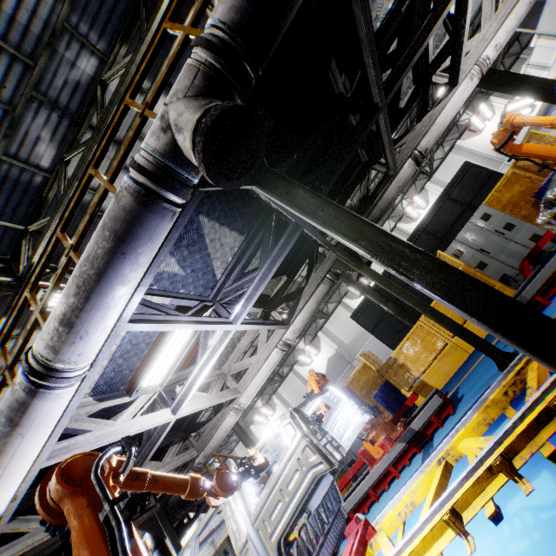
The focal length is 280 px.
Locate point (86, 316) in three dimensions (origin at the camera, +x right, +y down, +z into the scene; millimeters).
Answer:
(-1627, 328, 2361)

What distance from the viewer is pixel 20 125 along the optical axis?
5.65 metres

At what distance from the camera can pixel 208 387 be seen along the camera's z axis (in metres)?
7.05

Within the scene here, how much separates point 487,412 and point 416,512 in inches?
63.5

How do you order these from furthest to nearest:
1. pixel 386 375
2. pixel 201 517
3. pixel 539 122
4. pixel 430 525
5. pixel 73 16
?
pixel 201 517, pixel 386 375, pixel 73 16, pixel 539 122, pixel 430 525

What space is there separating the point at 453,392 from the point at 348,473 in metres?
3.08

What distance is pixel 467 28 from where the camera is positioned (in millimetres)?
4438

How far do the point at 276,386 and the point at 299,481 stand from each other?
2623 cm

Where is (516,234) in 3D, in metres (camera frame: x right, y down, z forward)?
(7.29, -1.34, 8.50)

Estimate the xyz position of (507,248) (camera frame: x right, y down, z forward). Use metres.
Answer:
(7.06, -0.89, 8.54)

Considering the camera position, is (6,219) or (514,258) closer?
(6,219)

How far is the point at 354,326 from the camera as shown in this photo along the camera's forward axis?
25.0 metres

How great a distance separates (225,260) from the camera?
471cm

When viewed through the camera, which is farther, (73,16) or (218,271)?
(73,16)

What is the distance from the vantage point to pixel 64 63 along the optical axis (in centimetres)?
560

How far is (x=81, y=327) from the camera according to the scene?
238 cm

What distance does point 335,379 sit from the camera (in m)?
25.0

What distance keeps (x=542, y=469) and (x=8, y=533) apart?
656 cm

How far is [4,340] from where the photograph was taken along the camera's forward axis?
412 centimetres

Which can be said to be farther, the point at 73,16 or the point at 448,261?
the point at 448,261

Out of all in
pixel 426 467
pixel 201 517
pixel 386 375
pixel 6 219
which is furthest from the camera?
pixel 201 517

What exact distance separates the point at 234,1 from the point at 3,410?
12.7 feet

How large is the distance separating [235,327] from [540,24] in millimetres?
19635
